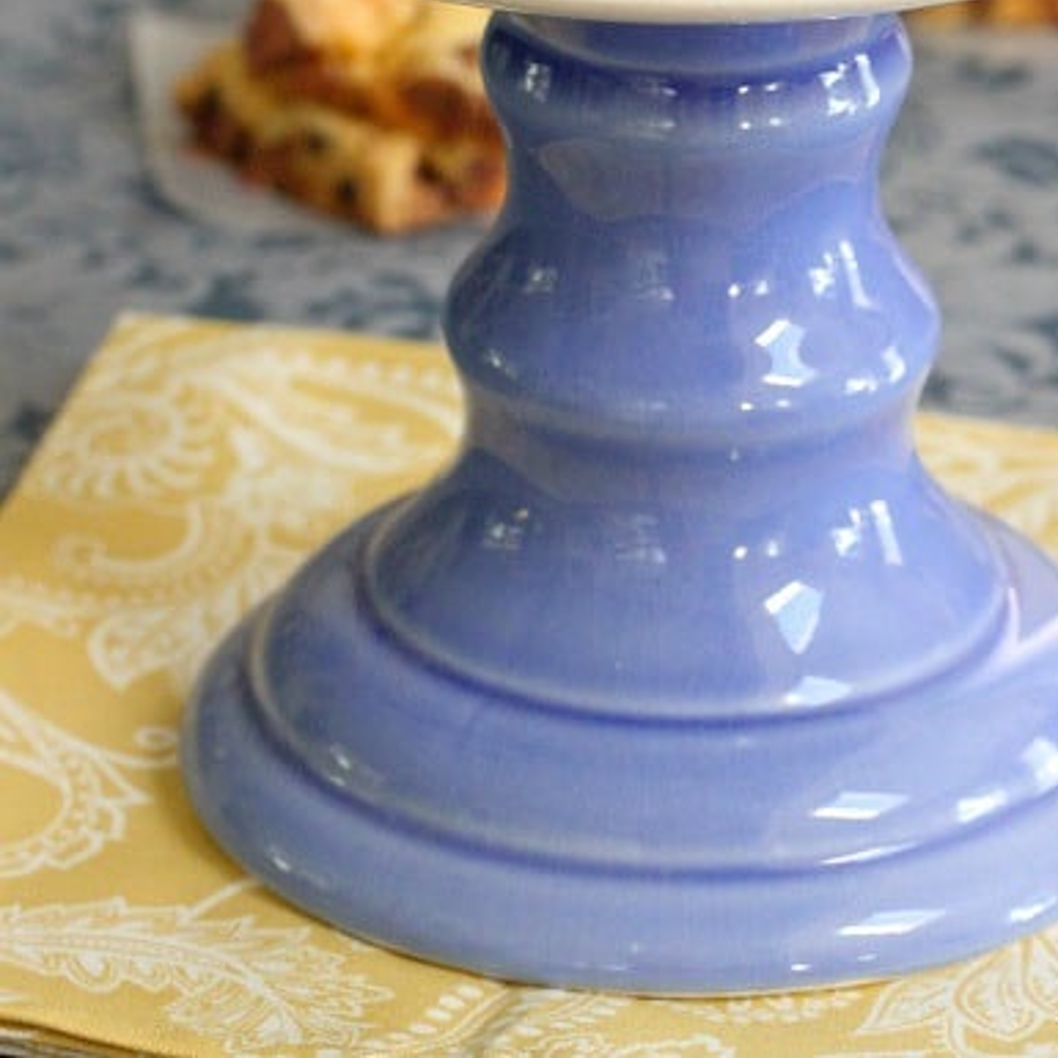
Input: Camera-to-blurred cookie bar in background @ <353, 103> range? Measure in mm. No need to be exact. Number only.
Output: 886
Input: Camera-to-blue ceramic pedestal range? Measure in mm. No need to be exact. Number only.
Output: 635
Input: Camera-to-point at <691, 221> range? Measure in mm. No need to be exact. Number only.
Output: 629
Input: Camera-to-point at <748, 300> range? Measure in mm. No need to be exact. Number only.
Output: 631
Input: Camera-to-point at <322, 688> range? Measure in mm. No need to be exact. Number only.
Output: 653
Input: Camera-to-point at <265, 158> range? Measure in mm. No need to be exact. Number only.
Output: 884
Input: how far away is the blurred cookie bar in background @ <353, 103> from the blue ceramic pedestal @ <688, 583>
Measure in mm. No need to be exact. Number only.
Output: 265
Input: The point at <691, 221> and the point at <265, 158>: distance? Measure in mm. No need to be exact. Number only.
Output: 265
